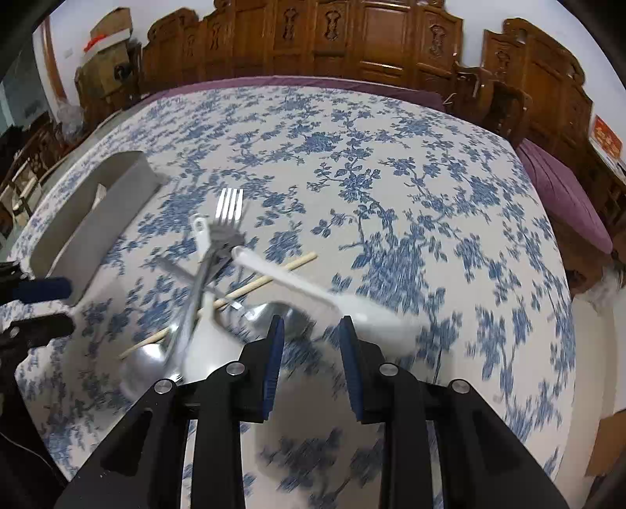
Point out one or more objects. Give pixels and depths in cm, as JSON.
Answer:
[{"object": "slim white spoon", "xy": [368, 313], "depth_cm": 16.2}, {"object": "steel spoon", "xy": [294, 316], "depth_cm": 16.3}]

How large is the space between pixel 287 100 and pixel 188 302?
0.434m

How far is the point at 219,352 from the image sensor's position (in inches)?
5.30

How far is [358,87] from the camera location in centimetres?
76.6

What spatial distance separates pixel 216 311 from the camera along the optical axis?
17.1 cm

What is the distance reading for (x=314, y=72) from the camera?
89.4cm

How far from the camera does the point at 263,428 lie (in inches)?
4.96

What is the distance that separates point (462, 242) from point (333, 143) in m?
0.206

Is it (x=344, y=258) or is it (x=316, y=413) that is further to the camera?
(x=344, y=258)

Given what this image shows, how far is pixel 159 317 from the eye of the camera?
168 millimetres

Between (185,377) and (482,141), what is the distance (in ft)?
1.829

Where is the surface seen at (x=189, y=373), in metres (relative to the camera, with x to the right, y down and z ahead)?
(-0.081, 0.073, 0.135)

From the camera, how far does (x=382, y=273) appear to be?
0.186 metres

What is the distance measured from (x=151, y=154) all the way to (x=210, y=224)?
263mm

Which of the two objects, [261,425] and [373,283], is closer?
[261,425]

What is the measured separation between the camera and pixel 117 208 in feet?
0.674

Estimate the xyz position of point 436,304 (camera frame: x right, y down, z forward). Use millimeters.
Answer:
(97, 31, 169)

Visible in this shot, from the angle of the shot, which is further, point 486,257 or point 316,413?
point 486,257
